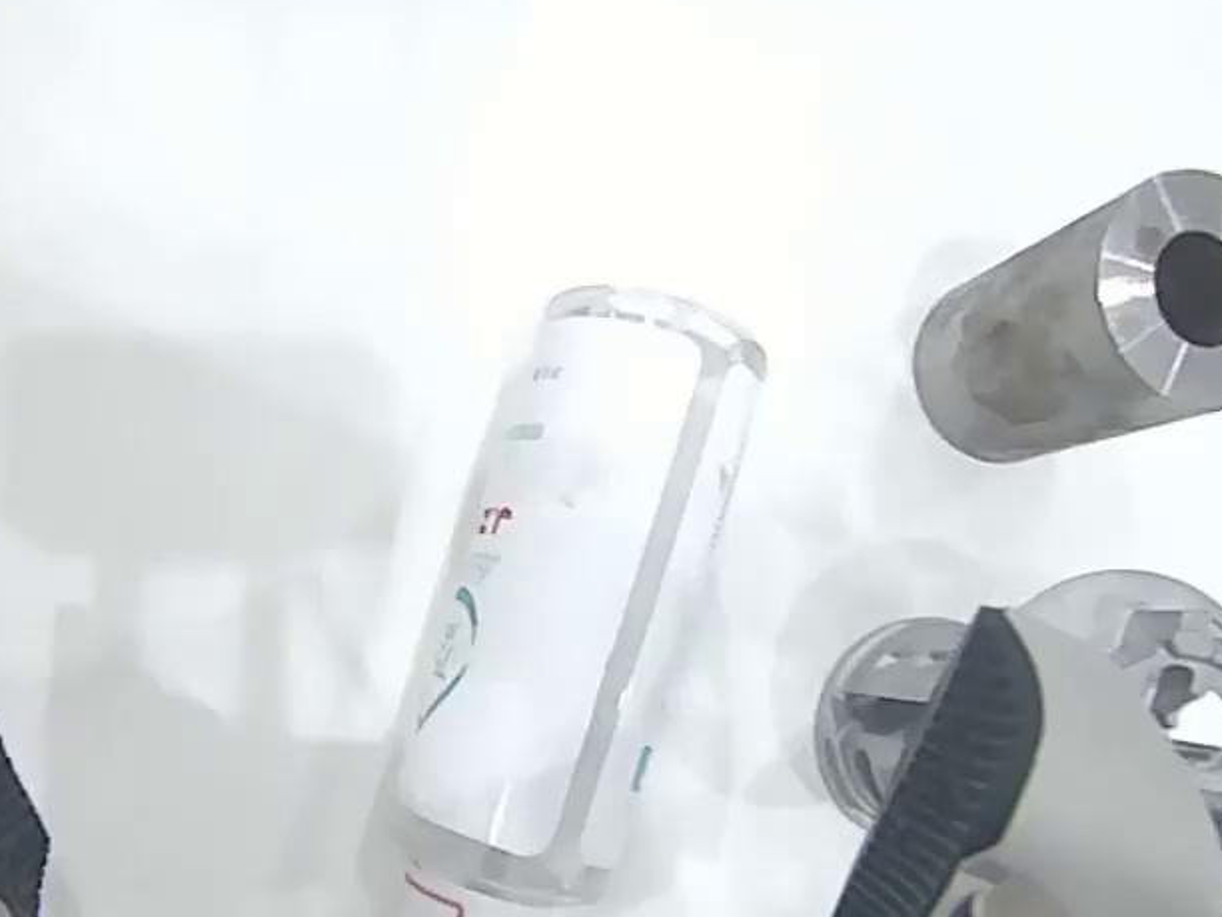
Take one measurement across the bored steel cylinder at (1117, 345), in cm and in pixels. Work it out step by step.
Real span ≈ 3.5 cm
Edges: (1054, 233), (1162, 424)
Span in the image = sqrt((1162 - 1054)^2 + (424 - 233)^2) = 219 px
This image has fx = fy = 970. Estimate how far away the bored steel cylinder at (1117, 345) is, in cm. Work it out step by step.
Depth = focal length * real span / span in the image = 970 * 3.5 / 219 = 15.5 cm
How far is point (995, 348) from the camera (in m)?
0.17
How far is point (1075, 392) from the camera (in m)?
0.15
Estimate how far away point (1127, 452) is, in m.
0.20
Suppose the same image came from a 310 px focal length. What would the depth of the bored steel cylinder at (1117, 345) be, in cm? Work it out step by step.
Depth = focal length * real span / span in the image = 310 * 3.5 / 219 = 5.0 cm
